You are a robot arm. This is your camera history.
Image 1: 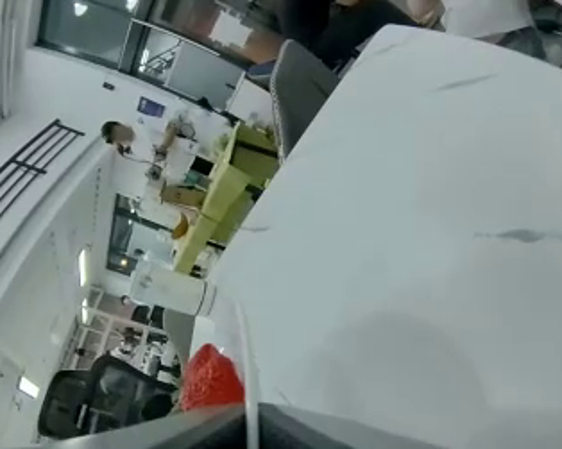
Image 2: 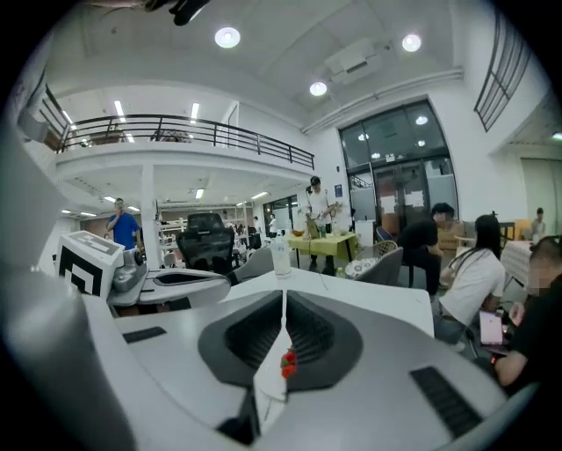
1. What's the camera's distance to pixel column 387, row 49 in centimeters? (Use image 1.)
33.1 cm
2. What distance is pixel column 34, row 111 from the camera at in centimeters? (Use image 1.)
388.4 cm
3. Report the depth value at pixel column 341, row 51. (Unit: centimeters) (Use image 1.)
146.2 cm
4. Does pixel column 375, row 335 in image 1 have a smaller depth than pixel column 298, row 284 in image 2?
yep
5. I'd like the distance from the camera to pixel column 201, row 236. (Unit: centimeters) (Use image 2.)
103.7 cm
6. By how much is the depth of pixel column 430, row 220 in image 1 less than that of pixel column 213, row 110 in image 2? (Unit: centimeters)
318.3 cm
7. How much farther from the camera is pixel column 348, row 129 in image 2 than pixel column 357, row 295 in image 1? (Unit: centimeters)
403.1 cm
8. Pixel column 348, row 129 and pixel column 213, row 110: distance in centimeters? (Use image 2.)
496.5 cm
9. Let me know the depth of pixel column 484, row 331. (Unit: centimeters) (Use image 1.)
11.9 cm
